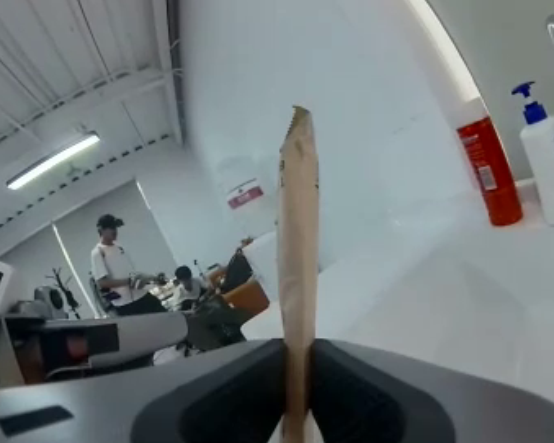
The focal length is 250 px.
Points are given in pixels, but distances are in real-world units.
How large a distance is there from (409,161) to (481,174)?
241 mm

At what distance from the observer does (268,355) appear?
0.307 ft

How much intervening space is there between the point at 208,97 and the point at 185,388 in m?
1.98

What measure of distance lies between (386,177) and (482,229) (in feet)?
1.08

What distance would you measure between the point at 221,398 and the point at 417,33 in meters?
0.67

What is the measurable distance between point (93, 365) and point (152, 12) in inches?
98.53

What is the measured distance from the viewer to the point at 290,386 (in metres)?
0.10

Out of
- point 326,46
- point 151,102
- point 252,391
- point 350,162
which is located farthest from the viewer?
point 151,102

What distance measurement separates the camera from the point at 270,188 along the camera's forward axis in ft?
4.42

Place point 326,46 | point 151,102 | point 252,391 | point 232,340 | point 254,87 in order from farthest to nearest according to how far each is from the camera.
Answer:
1. point 151,102
2. point 232,340
3. point 254,87
4. point 326,46
5. point 252,391

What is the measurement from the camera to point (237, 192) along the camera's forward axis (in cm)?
126.9

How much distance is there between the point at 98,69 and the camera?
1.87m

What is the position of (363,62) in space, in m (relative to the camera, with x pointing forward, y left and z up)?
(0.519, -0.207, 0.393)

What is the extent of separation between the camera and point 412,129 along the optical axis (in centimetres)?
50.1

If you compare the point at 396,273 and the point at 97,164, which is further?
the point at 97,164

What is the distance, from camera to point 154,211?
348.2 centimetres

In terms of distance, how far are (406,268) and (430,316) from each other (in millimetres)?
156

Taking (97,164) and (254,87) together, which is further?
(97,164)

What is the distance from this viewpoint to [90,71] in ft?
6.03

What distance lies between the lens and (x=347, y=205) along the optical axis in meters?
0.87

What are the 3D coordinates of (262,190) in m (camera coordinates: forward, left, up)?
(1.310, 0.080, 0.164)

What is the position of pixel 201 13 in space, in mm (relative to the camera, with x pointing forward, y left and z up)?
(1203, 483, 1236)

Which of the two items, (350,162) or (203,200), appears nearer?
(350,162)
